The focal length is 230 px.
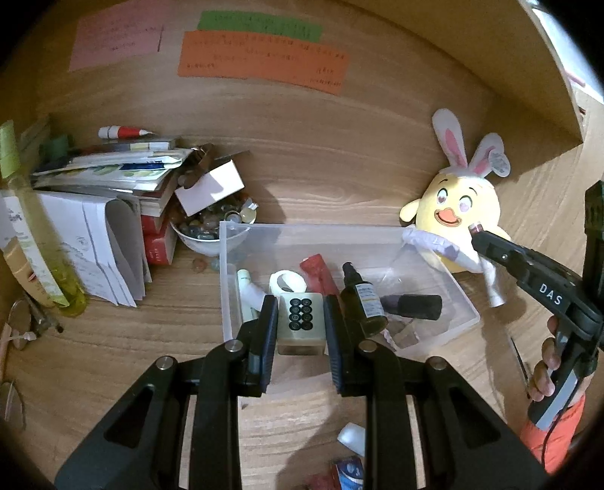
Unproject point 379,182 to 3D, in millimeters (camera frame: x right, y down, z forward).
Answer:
(133, -104, 372)

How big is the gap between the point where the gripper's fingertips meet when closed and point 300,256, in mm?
147

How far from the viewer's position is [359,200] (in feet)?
1.273

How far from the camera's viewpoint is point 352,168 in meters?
0.343

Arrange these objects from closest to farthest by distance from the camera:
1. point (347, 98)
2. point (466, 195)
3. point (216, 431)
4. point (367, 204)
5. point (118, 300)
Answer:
point (216, 431) < point (118, 300) < point (347, 98) < point (466, 195) < point (367, 204)

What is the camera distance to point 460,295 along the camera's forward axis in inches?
8.83

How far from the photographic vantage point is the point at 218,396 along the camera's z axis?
5.2 cm

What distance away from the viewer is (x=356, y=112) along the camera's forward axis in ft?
0.927

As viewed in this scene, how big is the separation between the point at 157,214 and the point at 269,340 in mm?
186

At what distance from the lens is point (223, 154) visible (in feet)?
0.922

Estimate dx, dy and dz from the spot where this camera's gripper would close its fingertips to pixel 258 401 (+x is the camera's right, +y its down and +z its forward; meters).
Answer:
(-0.038, 0.106, 0.038)

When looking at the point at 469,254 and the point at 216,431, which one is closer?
the point at 216,431

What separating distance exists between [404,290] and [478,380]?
0.185m

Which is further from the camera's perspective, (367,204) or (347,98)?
(367,204)

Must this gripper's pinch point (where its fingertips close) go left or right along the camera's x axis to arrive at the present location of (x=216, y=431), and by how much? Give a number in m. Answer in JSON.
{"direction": "left", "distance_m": 0.021}

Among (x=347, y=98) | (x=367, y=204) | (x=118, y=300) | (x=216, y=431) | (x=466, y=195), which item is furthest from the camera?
(x=367, y=204)

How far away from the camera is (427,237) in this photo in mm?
319

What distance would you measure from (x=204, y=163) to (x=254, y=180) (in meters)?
0.108

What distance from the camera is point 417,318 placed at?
0.215 m

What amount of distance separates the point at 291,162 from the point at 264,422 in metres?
0.314

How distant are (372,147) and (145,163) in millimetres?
305

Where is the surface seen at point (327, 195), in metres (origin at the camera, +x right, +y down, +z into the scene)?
(0.041, -0.077, 0.366)

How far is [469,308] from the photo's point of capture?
0.208 meters

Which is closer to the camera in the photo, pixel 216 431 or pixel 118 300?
pixel 216 431

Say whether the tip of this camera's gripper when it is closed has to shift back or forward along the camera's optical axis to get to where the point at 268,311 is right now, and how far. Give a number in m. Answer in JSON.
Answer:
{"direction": "back", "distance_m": 0.029}

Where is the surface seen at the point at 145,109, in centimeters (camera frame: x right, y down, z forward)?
(-19.6, -16.8, 20.7)

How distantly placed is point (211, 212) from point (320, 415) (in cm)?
24.0
